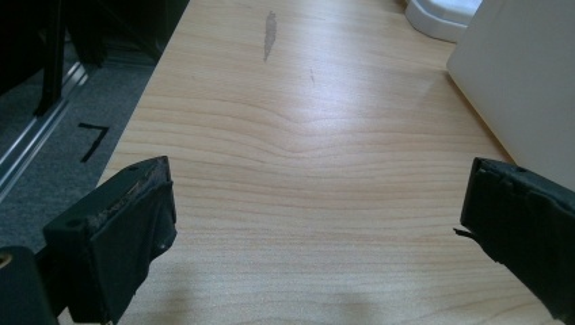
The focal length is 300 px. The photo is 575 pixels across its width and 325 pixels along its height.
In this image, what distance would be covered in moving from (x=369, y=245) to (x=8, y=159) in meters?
1.156

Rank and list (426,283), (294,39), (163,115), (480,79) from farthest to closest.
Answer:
(294,39) > (480,79) > (163,115) > (426,283)

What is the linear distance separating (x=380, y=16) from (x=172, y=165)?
290 mm

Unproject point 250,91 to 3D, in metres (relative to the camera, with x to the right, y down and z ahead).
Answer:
(-0.024, -0.046, 0.190)

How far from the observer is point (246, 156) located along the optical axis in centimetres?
15.3

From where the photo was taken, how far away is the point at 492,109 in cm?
20.3

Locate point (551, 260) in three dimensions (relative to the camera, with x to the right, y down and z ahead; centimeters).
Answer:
(5.9, 2.2, 6.6)

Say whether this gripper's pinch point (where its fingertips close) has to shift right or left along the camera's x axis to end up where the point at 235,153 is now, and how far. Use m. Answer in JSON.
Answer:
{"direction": "left", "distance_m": 0.037}

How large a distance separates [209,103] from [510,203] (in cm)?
15.2

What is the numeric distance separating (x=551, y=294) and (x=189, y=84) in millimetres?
187

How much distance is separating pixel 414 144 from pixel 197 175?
5.21 inches

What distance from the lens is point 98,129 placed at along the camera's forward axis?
1020mm

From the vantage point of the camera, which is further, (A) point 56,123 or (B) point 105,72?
(B) point 105,72

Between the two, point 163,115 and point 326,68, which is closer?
point 163,115

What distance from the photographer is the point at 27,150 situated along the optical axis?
91.3 cm

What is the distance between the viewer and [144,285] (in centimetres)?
10.4

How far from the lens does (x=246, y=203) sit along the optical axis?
5.29 inches

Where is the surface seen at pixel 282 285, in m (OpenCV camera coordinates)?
(-0.002, 0.047, 0.113)

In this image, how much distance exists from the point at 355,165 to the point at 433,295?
0.235 ft

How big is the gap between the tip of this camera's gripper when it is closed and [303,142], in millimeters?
58

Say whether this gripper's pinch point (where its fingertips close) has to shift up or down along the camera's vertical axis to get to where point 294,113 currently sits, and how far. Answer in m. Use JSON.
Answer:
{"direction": "up", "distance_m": 0.033}

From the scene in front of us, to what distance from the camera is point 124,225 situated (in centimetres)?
6.4

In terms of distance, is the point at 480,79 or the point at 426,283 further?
the point at 480,79

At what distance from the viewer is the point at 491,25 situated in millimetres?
207

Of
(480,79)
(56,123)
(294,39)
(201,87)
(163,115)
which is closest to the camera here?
(163,115)

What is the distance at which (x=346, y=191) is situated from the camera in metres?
0.150

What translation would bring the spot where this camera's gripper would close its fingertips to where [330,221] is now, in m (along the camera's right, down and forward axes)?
(0.010, 0.025, 0.025)
